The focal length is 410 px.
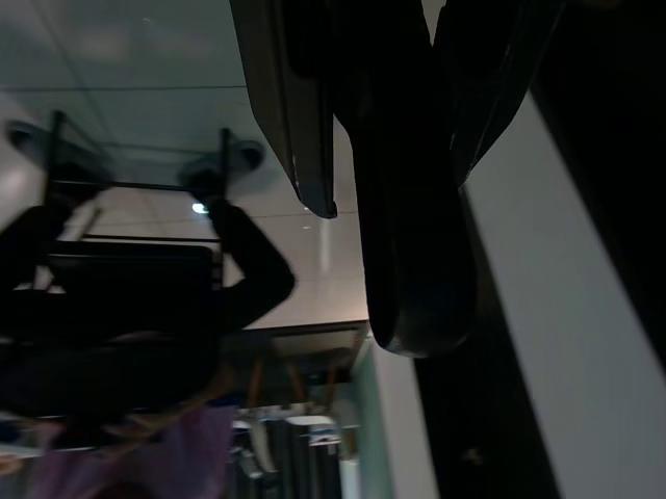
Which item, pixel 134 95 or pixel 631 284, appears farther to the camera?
pixel 134 95

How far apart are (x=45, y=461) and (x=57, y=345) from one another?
0.769ft

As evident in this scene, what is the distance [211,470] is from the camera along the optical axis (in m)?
0.86

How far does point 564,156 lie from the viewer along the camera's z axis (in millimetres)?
629

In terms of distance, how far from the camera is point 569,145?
62.5 cm

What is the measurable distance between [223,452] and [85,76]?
81.7 centimetres

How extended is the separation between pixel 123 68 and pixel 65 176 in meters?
0.27

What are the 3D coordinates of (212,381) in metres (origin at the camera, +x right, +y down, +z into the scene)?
(-0.228, 0.231, 0.785)

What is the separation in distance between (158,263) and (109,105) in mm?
351

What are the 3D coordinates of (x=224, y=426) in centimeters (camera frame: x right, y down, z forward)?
(-23.9, 36.8, 90.8)

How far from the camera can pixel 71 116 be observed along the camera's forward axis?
0.86 meters

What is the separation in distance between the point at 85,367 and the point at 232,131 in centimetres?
57.8

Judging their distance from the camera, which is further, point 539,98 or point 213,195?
point 213,195

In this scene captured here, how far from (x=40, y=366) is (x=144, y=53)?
2.001 feet

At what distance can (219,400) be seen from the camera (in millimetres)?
921

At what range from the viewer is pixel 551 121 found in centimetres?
65.5

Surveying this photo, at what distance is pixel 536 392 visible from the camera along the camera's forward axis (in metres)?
0.77

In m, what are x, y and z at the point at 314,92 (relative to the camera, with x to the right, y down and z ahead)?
(-0.003, -0.027, 0.068)

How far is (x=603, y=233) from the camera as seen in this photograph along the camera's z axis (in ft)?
1.86

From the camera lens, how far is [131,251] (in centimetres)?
81.2

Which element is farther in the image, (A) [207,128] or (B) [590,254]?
(A) [207,128]
